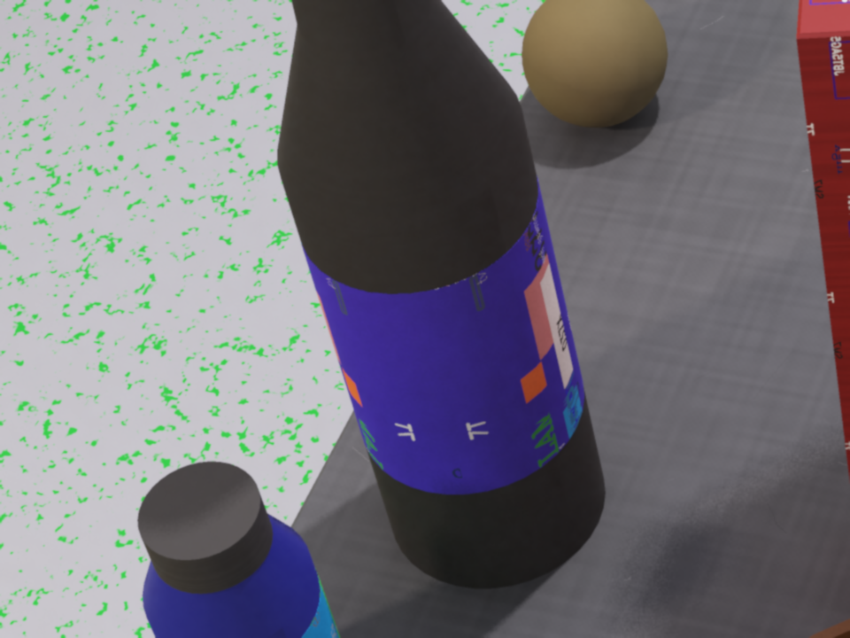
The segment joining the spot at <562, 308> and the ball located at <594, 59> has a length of 146 mm.
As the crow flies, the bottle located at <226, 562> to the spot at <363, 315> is 69 mm.
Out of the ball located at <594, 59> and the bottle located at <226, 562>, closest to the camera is the bottle.
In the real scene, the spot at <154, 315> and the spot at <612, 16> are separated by 952 mm, point to point.
